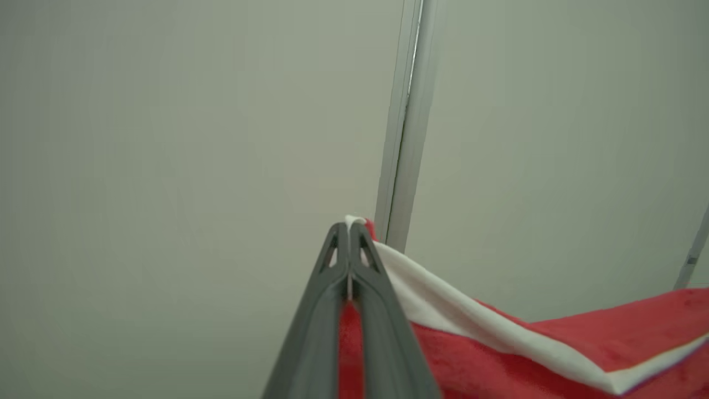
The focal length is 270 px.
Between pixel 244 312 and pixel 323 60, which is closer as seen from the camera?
pixel 323 60

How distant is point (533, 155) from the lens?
0.569 metres

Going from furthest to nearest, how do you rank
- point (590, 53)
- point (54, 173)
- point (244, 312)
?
point (590, 53) > point (244, 312) > point (54, 173)

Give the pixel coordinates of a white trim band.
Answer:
[455,315]

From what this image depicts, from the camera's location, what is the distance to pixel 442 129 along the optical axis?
1.627ft

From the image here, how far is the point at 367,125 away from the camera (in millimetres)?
458

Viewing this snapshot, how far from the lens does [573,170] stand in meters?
0.613

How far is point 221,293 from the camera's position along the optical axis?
0.455 m

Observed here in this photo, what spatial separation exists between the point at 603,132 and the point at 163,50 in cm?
87.2

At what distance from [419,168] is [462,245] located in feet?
0.652

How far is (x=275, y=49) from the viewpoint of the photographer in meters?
0.388

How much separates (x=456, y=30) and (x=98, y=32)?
1.708 feet

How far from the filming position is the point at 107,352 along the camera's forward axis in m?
0.422

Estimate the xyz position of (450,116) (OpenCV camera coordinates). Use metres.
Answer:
(0.176, -0.173, 0.493)

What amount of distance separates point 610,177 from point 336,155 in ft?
2.290

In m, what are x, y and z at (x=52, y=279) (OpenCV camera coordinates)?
(-0.438, 0.098, 0.374)

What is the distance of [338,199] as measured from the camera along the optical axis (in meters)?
0.476

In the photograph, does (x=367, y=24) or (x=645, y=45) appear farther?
(x=645, y=45)
